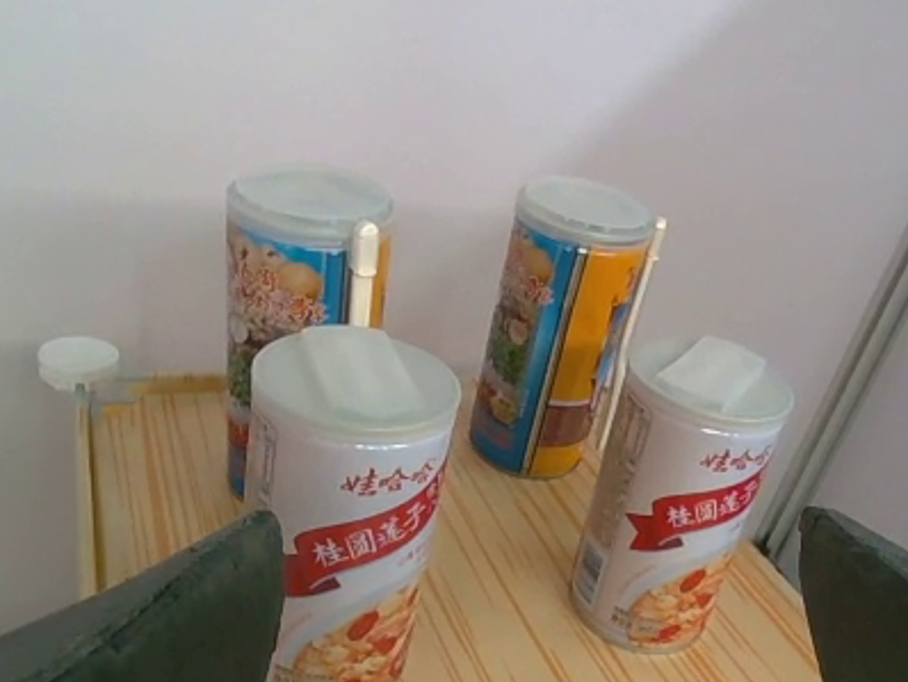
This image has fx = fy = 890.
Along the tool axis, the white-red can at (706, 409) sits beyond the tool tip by 131 millimeters.
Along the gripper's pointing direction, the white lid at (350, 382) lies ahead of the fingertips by 105 millimeters.
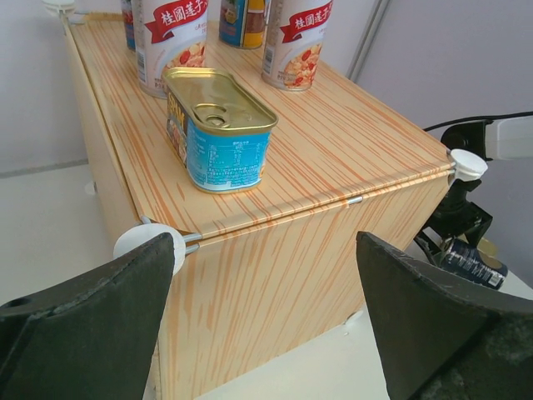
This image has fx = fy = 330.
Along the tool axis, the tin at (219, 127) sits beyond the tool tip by 70 millimeters.
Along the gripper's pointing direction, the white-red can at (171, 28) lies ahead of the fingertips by 205 millimeters.
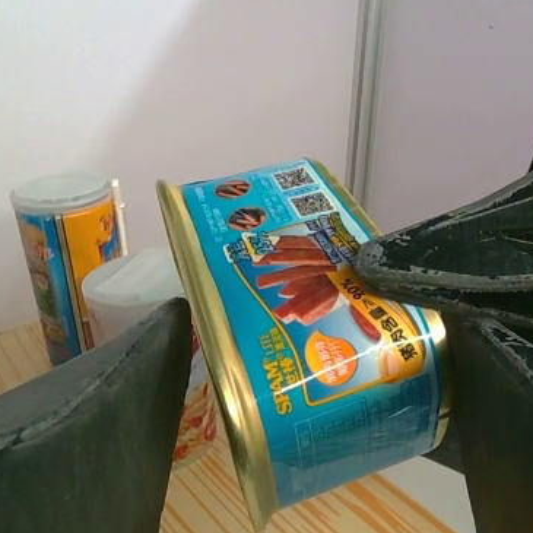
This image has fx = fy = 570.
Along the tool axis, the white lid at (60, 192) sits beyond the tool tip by 196 millimeters.
